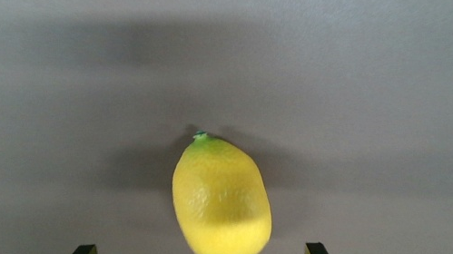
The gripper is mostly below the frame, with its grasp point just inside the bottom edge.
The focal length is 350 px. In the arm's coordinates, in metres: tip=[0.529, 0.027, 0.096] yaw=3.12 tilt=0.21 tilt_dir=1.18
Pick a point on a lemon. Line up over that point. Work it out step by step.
Lemon: pixel (220, 197)
Spot straight below the gripper: (211, 201)
Error right in the image ≈ 0.005 m
Error up in the image ≈ 0.002 m
Image right, in the arm's axes = (cos(yaw), sin(yaw)) = (cos(3.12), sin(3.12)) = (-1.000, 0.022)
Image up, in the arm's axes = (-sin(yaw), cos(yaw)) = (-0.022, -1.000)
Move = error right × image right + error up × image up = 0.005 × (-1.000, 0.022) + 0.002 × (-0.022, -1.000) = (-0.005, -0.002) m
New position = tip + move = (0.529, 0.027) + (-0.005, -0.002) = (0.524, 0.025) m
Length of the move = √((-0.005)² + (-0.002)²) = 0.005 m
Lined up to begin with (within 0.02 m)? 0.005 < 0.02, so yes
